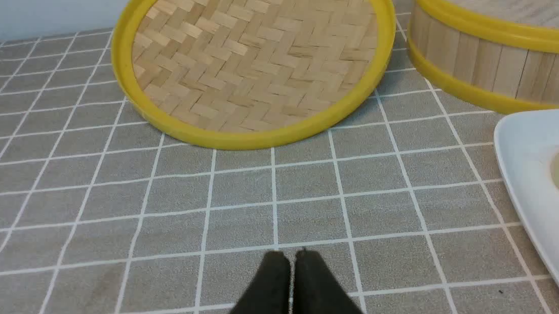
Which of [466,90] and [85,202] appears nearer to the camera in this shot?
[85,202]

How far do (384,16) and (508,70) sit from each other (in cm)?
12.4

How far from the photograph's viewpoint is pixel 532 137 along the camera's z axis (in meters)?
0.320

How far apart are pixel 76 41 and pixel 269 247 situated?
0.410m

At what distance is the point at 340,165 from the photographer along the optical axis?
343mm

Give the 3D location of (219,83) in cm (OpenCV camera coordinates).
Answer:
(-5.5, -6.8, 42.4)

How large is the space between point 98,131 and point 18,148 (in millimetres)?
69

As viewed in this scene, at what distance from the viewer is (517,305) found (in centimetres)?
24.4

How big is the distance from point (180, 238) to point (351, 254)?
0.373ft

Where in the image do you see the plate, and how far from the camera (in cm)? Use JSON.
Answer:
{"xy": [532, 195], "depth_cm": 28.9}

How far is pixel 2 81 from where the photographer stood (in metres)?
0.506

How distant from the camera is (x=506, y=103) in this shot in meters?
0.362

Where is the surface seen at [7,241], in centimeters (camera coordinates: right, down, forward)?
(-18.9, 5.9, 31.9)

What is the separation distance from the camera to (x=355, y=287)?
10.33 inches

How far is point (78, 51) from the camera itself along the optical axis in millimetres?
540

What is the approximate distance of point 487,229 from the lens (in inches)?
11.17

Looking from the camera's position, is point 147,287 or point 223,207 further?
point 223,207

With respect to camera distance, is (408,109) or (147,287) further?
(408,109)
